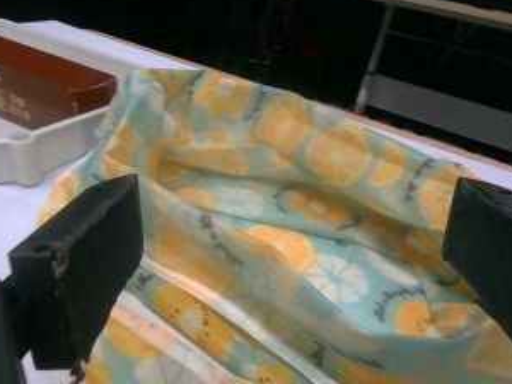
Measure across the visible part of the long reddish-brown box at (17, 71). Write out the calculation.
Actual span ≈ 6.8 cm
Opposite edges: (2, 117), (26, 46)
Span in pixels = √((26 − 2)² + (117 − 46)²) = 75 px
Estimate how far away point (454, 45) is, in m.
1.601
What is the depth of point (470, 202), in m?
0.084
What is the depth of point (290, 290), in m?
0.133
